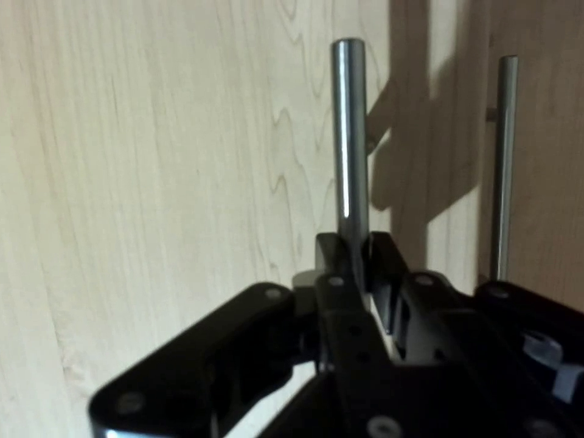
### Camera-to-spot at (151, 175) range?
31.2cm

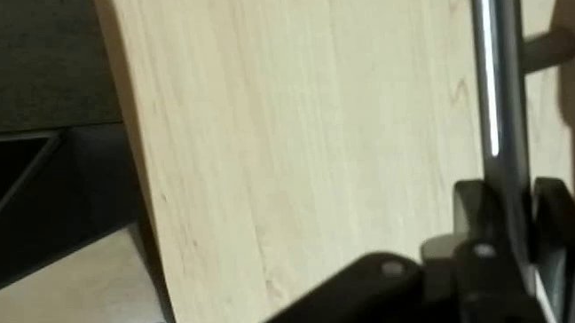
### Camera-to-handle at (498, 18) range?
14.7cm

